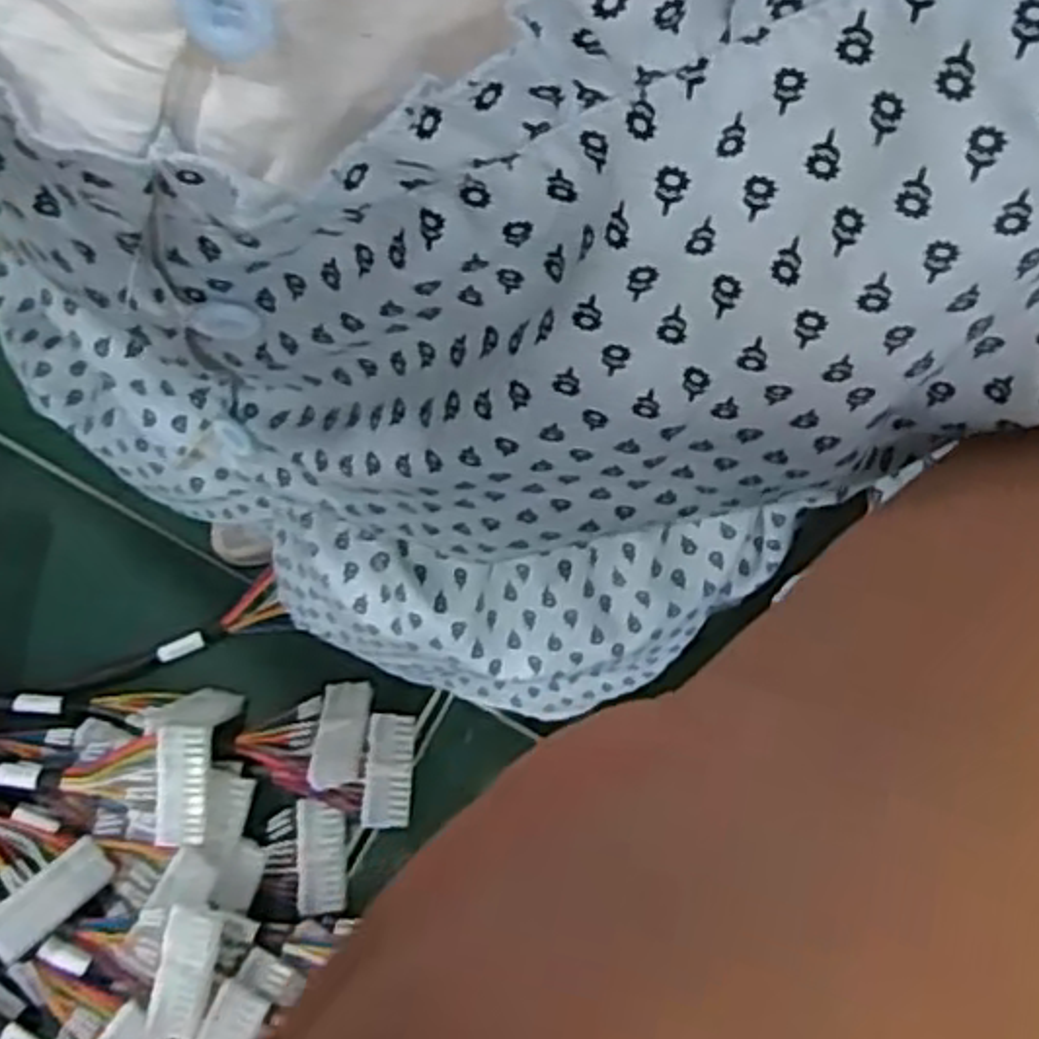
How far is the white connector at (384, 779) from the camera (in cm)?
53.6
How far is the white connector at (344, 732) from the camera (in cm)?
53.1
